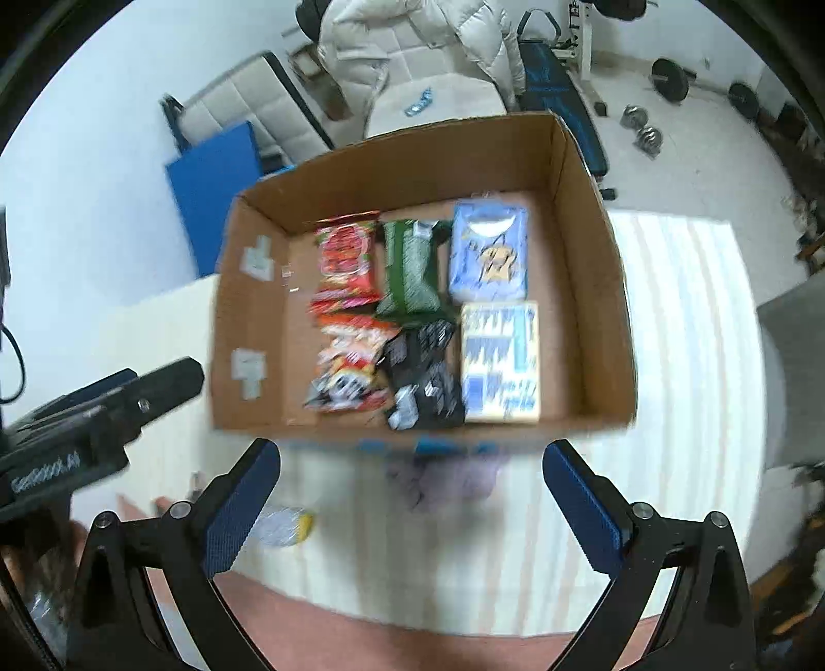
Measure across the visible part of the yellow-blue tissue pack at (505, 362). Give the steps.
True span ≈ 6.3 cm
Edge pixels: (461, 363), (540, 362)
Span in the image = sqrt((540 - 461)^2 + (363 - 362)^2) = 79 px
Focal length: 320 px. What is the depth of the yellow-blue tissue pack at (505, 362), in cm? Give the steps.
Distance from the camera = focal length * true span / span in the image = 320 * 6.3 / 79 = 25.5 cm
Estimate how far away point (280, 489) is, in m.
0.341
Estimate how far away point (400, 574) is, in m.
0.284
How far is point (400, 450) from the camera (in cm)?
30.8
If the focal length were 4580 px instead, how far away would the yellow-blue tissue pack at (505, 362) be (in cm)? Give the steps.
Distance from the camera = focal length * true span / span in the image = 4580 * 6.3 / 79 = 365.2 cm
